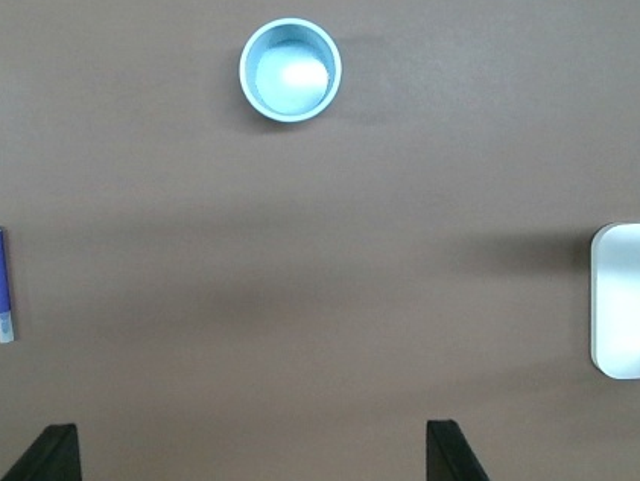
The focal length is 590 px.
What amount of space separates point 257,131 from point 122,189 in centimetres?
16.1

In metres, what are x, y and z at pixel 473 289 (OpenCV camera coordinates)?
(0.167, 0.053, 0.652)

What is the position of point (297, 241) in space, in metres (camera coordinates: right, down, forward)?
(-0.025, 0.000, 0.642)

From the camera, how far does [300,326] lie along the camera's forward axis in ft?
2.164

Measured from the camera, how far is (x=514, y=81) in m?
0.611

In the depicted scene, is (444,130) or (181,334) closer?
(444,130)

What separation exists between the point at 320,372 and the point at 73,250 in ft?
1.008

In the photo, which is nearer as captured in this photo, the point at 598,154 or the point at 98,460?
the point at 598,154

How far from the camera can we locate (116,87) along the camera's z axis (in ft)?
2.006

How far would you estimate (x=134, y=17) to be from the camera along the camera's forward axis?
1.963 ft

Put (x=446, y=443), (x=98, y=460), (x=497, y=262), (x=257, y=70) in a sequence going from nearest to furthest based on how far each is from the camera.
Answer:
(x=446, y=443), (x=257, y=70), (x=497, y=262), (x=98, y=460)

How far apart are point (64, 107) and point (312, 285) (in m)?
0.330

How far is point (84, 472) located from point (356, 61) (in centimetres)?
56.7

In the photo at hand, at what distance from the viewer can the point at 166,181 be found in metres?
0.630

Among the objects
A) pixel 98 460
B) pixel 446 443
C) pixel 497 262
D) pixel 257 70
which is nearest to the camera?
pixel 446 443

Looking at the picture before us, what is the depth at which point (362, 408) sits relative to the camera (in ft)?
2.222

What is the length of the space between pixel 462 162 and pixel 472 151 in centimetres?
1.4

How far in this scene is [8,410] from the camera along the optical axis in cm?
68.0

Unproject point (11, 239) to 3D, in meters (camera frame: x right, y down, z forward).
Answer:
(-0.345, -0.001, 0.641)

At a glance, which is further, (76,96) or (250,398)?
(250,398)

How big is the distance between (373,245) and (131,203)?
0.878 feet

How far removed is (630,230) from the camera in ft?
2.055

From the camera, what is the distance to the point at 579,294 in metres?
0.652
